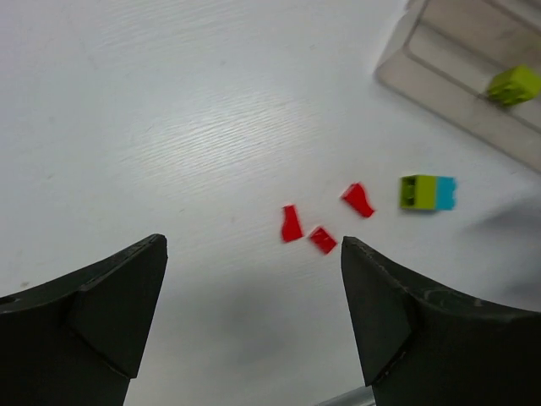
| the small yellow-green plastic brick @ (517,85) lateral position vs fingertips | 25 centimetres to the right. |
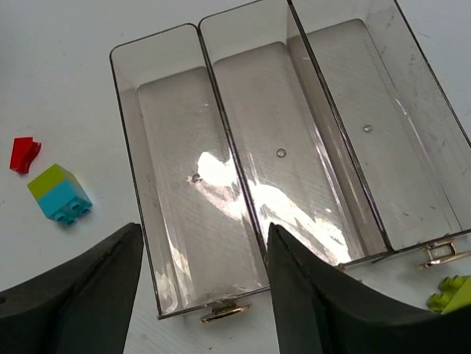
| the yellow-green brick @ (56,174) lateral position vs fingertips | 14 centimetres to the left. |
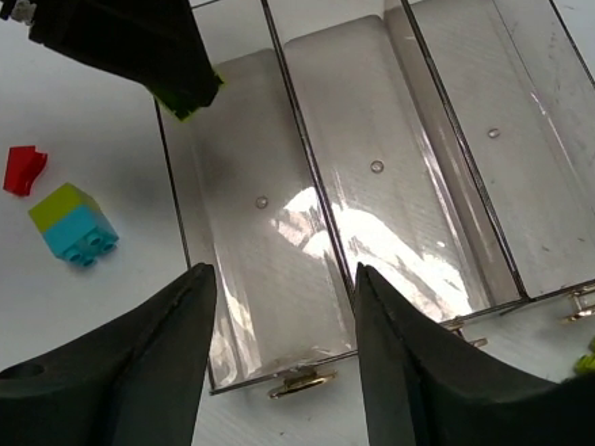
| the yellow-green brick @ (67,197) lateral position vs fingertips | 15 centimetres to the left. |
